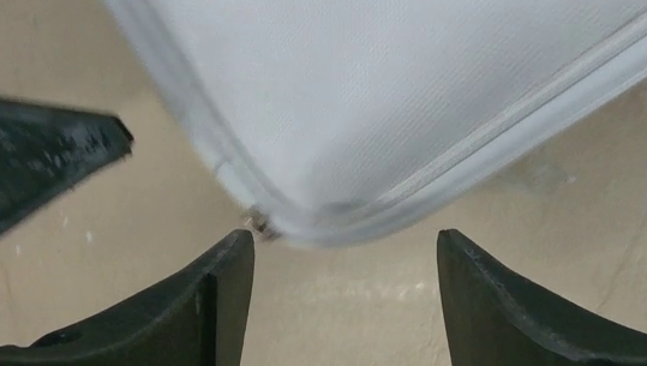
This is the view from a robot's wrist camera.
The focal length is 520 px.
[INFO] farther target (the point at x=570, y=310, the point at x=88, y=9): point at x=88, y=9
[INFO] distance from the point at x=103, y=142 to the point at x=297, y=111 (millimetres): 61
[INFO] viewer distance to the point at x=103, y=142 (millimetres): 167
